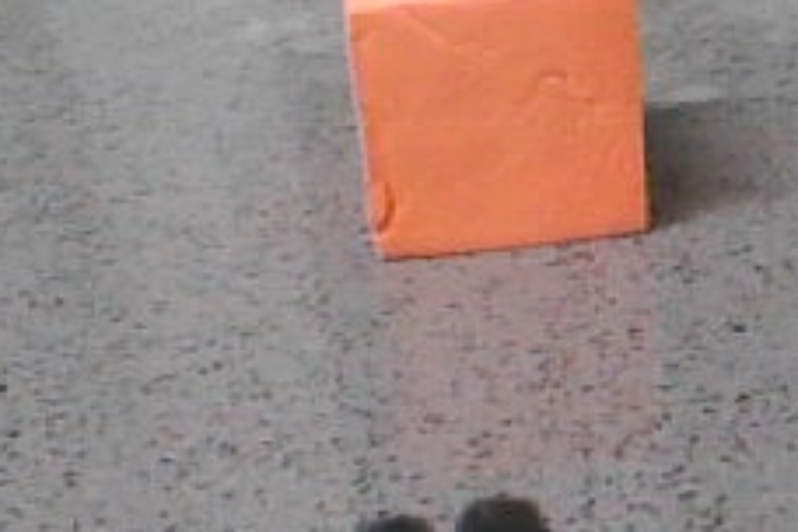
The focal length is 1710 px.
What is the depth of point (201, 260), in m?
0.388
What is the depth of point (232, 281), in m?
0.374
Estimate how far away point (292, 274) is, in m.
0.374
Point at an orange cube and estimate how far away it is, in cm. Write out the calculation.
Location: (491, 36)
Endpoints: (358, 100), (643, 66)
Span in the image = sqrt((643 - 358)^2 + (100 - 66)^2) = 287 px
True span: about 6.0 cm
Depth = focal length * true span / span in the image = 1710 * 6.0 / 287 = 35.7 cm
